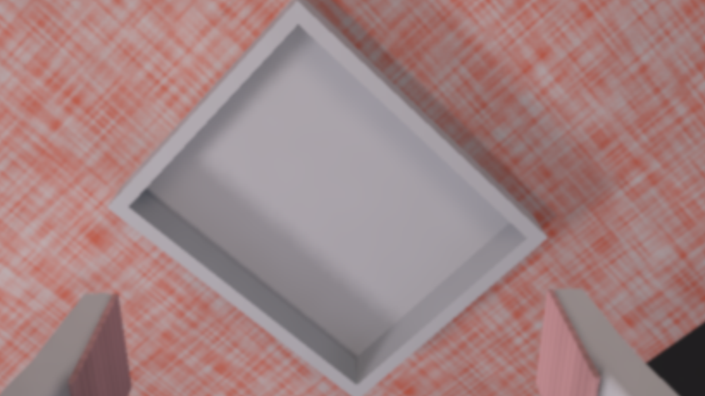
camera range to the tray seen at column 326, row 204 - 39 centimeters
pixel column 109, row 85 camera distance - 36 centimeters
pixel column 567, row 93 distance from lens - 38 centimeters
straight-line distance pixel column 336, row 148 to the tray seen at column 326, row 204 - 3 centimeters
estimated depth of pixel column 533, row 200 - 40 centimeters
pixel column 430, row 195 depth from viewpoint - 39 centimeters
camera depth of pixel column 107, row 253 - 40 centimeters
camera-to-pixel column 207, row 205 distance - 39 centimeters
